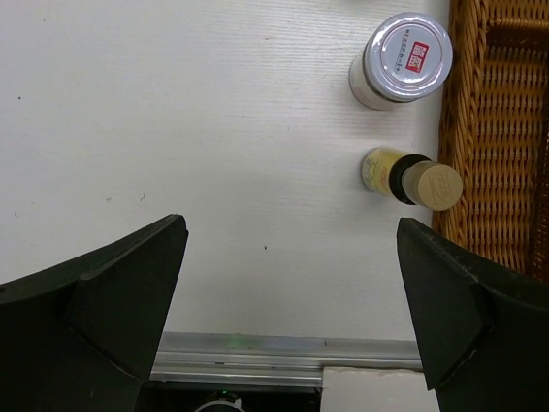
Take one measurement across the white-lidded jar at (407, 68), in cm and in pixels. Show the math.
Real size ~ 5.8 cm
Opposite edges: (369, 40), (435, 89)
Apparent size = sqrt((435 - 369)**2 + (89 - 40)**2) = 82 px
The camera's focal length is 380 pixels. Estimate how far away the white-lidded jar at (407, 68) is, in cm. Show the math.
Distance from the camera = focal length * real size / apparent size = 380 * 5.8 / 82 = 26.9 cm
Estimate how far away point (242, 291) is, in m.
0.382
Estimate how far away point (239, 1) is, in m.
0.354
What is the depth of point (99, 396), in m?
0.090
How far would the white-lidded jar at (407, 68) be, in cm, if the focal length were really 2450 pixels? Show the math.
Distance from the camera = focal length * real size / apparent size = 2450 * 5.8 / 82 = 173.3 cm
